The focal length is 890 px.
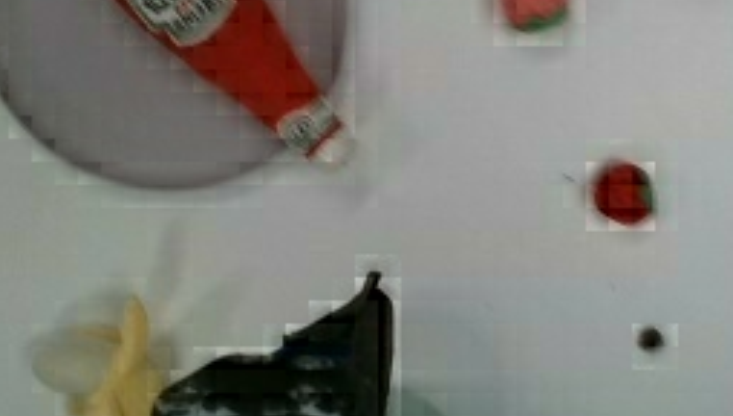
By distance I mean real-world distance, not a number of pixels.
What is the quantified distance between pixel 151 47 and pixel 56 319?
18.9cm

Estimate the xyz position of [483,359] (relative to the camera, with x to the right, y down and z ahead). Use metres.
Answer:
(0.077, 0.099, 0.586)

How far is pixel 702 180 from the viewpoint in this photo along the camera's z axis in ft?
1.903

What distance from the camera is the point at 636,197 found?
1.899 ft

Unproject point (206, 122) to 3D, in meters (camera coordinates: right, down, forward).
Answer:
(-0.104, -0.056, 0.586)

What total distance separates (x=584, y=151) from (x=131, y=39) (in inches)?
11.89

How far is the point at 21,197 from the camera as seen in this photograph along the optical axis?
60.7 cm

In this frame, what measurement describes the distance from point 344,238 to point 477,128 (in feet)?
0.376

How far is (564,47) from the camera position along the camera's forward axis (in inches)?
23.14

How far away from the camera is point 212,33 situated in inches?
20.90

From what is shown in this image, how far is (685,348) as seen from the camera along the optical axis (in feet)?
1.895

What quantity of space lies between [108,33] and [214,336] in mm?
207

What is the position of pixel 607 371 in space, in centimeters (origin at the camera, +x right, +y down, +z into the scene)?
(15.7, 10.6, 57.9)

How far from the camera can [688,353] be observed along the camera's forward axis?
0.577 metres

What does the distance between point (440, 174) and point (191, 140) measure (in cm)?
16.4

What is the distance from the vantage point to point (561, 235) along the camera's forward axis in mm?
584

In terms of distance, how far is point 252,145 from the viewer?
588mm

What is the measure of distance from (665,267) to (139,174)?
0.349 m
